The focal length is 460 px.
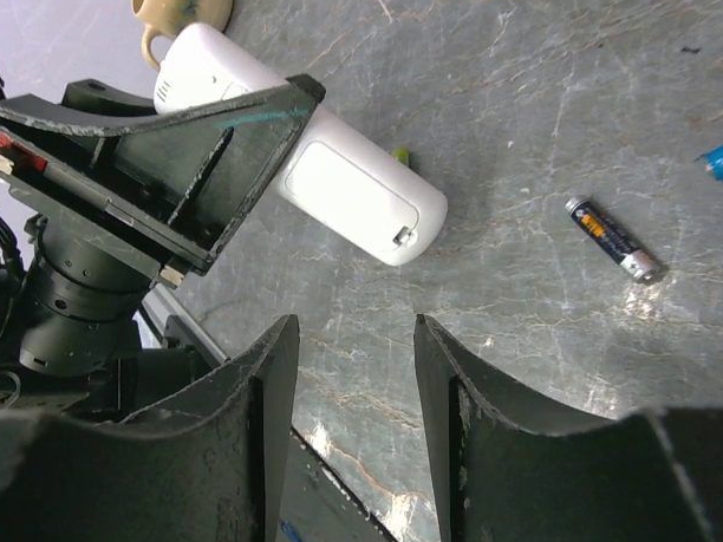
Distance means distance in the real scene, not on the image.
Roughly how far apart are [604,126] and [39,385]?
0.32 metres

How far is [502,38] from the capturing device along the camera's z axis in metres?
0.23

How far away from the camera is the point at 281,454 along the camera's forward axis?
117 mm

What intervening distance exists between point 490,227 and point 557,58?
0.270 feet

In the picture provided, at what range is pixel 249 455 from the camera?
0.08m

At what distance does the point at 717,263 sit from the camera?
0.16 meters

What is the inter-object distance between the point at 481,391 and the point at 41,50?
2.230 ft

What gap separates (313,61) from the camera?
37.2cm

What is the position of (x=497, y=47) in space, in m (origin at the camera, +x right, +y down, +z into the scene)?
(0.070, -0.115, 0.235)

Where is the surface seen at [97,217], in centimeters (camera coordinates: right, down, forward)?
(-11.2, -2.3, 19.4)

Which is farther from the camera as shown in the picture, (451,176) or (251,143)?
(451,176)

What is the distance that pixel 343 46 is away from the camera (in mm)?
342

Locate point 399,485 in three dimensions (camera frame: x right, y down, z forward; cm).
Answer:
(2.1, 11.9, 25.4)

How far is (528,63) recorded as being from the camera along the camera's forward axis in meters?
0.22

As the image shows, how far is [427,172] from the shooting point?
0.865 ft

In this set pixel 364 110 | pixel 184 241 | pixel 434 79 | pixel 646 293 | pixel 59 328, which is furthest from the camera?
pixel 364 110

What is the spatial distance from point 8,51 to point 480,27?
1.869 feet

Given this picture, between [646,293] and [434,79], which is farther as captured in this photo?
[434,79]

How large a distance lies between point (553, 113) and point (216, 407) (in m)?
0.20

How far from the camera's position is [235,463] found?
2.90 inches

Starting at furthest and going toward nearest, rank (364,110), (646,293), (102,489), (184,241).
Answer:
(364,110), (184,241), (646,293), (102,489)

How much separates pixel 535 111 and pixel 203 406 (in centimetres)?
19.9

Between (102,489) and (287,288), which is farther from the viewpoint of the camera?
(287,288)
